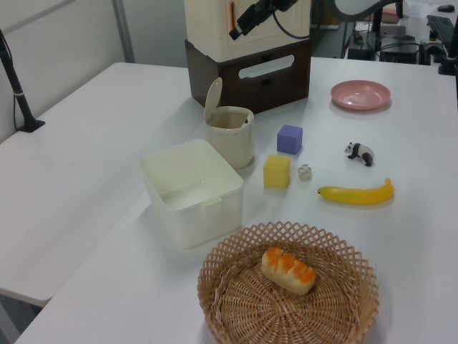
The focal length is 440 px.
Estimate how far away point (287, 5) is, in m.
0.935
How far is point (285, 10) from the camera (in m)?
0.952
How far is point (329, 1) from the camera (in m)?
0.818
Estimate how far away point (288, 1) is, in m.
0.924
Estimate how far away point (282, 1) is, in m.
0.925
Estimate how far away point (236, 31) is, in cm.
99.3
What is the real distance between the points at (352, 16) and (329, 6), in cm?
4.8
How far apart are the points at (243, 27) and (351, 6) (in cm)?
25.3
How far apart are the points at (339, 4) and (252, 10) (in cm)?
20.0
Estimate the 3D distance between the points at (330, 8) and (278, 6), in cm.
14.3
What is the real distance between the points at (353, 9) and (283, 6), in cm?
18.5
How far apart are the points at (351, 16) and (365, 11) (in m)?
0.025
